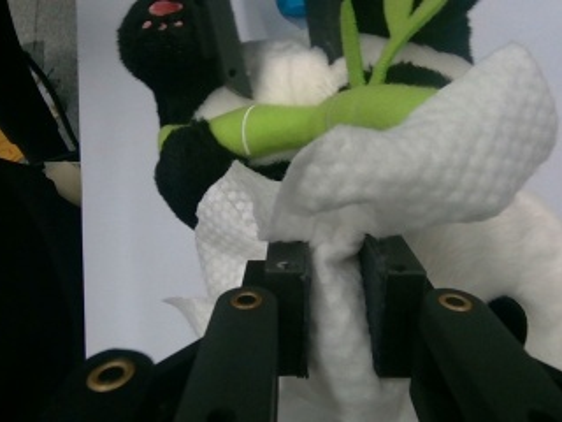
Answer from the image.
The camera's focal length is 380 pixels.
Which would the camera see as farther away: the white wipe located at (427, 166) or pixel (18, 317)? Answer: Pixel (18, 317)
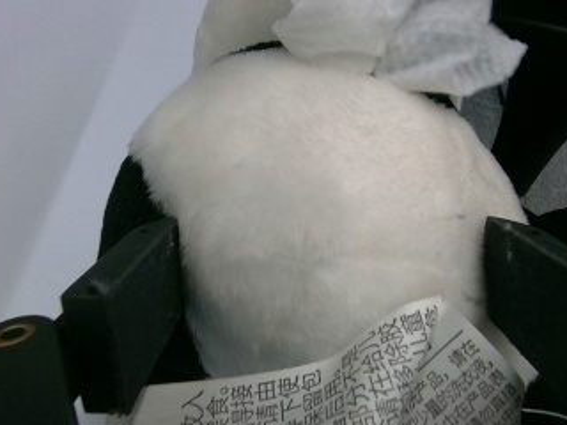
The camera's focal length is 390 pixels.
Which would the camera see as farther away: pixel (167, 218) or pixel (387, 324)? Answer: Pixel (167, 218)
